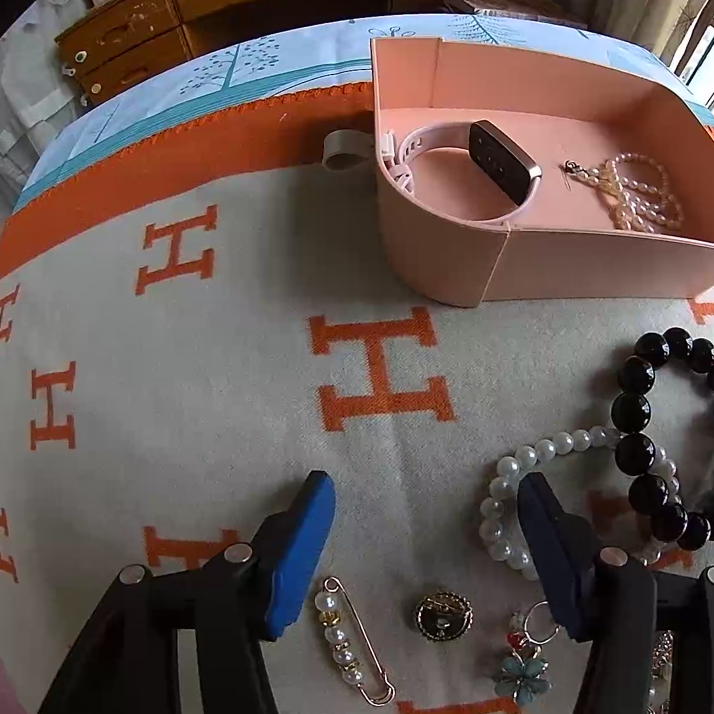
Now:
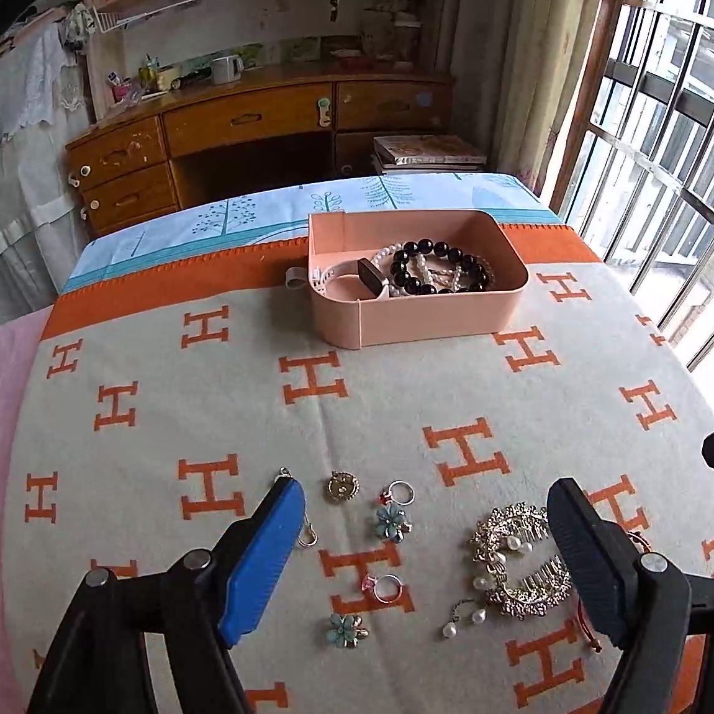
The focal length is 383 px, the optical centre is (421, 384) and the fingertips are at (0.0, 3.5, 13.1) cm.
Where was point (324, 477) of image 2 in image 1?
[407, 593]
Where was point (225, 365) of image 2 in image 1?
[206, 329]
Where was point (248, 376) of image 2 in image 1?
[249, 356]
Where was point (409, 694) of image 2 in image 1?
out of view
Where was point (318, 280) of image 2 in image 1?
[393, 156]
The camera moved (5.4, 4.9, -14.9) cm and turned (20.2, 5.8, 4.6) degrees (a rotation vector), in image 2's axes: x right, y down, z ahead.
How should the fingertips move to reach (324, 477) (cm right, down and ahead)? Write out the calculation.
Match in image 1: (407, 593)
Lens distortion: significant, but it mostly cancels in the depth
With the camera's turn undone = (407, 593) rotated by (-20.2, -5.8, -4.6) degrees = (386, 827)
Parallax in y = 827 - 477 = 350 px
Pixels from centre = 827 - 384 = 443 px
Depth = (focal length * move down - pixels from centre * move ahead) / parallax = (383 * 4.9 - 443 * (-14.9)) / 350 = (1876.7 - (-6600.7)) / 350 = 8477.4 / 350 = 24.2 cm
Right of the camera ≈ -6.4 cm
Down from the camera ≈ 6.2 cm
Offset = (right, down, depth) - fingertips = (-6.4, 6.2, 24.2) - (0.0, 3.5, 13.1) = (-6.4, 2.7, 11.1) cm
Between the fingers? no
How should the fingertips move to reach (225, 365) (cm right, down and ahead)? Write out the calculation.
Match in image 1: (206, 329)
Lens distortion: significant, but it mostly cancels in the depth
With the camera's turn undone = (206, 329) rotated by (-20.2, -5.8, -4.6) degrees = (148, 487)
Parallax in y = 487 - 365 = 122 px
Pixels from centre = 487 - 384 = 103 px
Depth = (focal length * move down - pixels from centre * move ahead) / parallax = (383 * 4.9 - 103 * (-14.9)) / 122 = (1876.7 - (-1534.7)) / 122 = 3411.4 / 122 = 28.0 cm
Right of the camera ≈ -15.8 cm
Down from the camera ≈ -1.6 cm
Offset = (right, down, depth) - fingertips = (-15.8, -1.6, 28.0) - (0.0, 3.5, 13.1) = (-15.8, -5.1, 14.9) cm
Between the fingers? no
